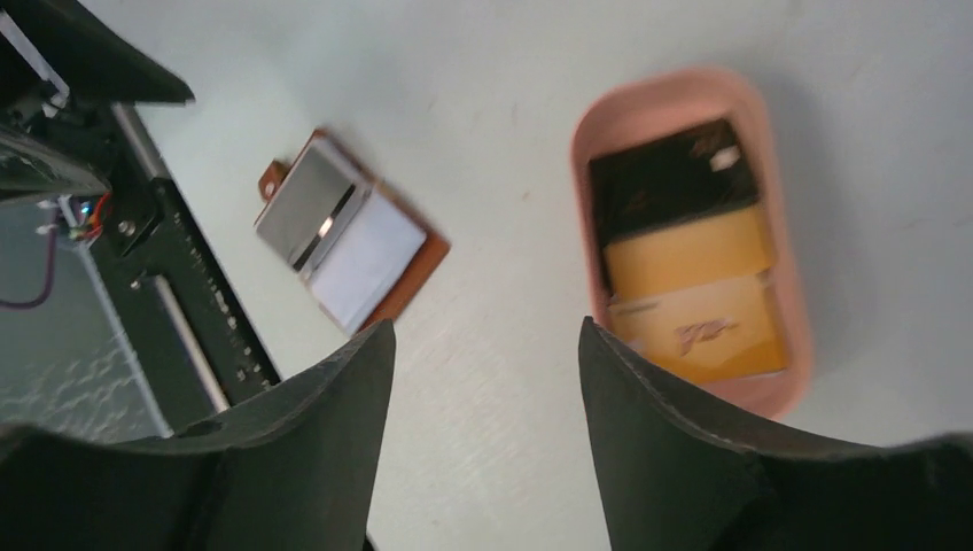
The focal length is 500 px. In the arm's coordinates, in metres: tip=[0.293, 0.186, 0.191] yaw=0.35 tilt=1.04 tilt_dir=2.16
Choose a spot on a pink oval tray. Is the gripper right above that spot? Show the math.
Pink oval tray: at (646, 109)
Spot straight below the gripper: (587, 329)
Error right in the picture ≈ 0.041 m
Error up in the picture ≈ 0.129 m
Picture right, in the arm's axes = (cos(yaw), sin(yaw)) = (cos(0.35), sin(0.35)) = (0.939, 0.343)
Picture up, in the arm's axes = (-sin(yaw), cos(yaw)) = (-0.343, 0.939)
Move = error right · picture right + error up · picture up = 0.041 · (0.939, 0.343) + 0.129 · (-0.343, 0.939) = (-0.006, 0.135) m
New position = tip + move = (0.293, 0.186) + (-0.006, 0.135) = (0.287, 0.321) m
Length of the move = √((-0.006)² + 0.135²) = 0.135 m
Lined up (within 0.02 m)? 0.135 ≥ 0.02, so no
